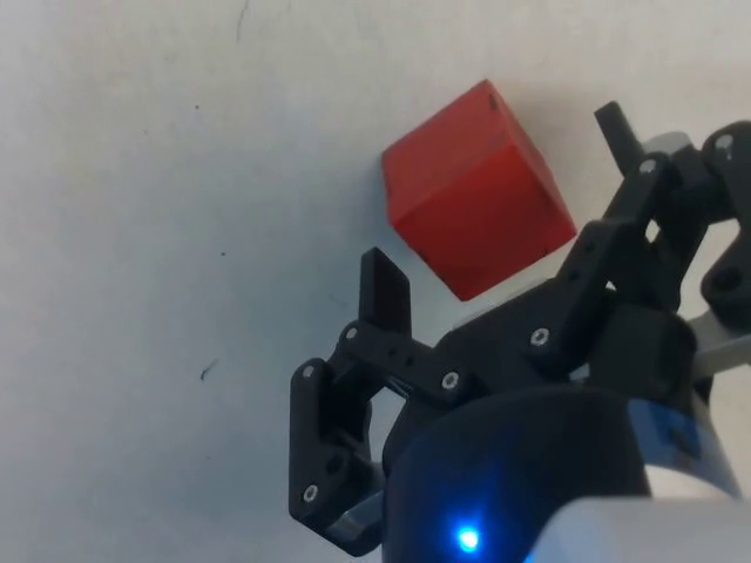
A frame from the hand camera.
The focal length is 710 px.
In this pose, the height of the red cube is 5.3 centimeters.
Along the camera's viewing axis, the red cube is 23.4 centimeters out.
